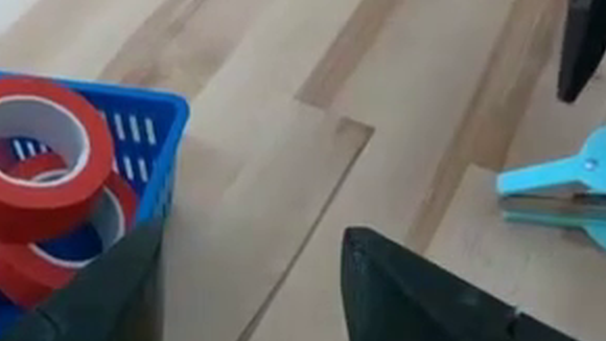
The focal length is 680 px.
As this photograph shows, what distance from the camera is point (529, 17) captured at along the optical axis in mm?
365

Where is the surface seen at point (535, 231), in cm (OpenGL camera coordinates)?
(9.1, -2.4, -28.8)

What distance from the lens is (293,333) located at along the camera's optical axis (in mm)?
263

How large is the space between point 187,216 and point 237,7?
14.0 centimetres

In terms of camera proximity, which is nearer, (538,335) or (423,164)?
(538,335)

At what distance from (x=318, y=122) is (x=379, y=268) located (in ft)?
0.774

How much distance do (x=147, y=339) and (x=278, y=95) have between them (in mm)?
256

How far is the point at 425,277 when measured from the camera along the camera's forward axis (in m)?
0.089

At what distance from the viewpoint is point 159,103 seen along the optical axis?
26.2cm

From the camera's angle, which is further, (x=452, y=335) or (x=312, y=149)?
(x=312, y=149)

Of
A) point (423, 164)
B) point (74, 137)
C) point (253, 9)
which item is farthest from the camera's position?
point (253, 9)

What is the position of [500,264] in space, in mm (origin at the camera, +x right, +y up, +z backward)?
(75, -36, -280)

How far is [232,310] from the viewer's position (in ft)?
0.880

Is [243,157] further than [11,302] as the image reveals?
Yes

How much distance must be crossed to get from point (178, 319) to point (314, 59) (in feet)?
0.501

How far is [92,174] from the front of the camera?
0.235m

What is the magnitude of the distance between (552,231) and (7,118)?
8.58 inches

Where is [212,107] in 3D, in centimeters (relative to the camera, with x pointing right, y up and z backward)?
(-4.5, 3.1, -33.1)

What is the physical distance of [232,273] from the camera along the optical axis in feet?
0.913

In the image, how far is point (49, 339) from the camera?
2.59 inches

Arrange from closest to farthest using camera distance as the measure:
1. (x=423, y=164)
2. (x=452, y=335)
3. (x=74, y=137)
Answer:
(x=452, y=335)
(x=74, y=137)
(x=423, y=164)

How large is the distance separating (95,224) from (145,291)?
0.634 ft

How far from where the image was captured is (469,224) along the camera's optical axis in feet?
0.953
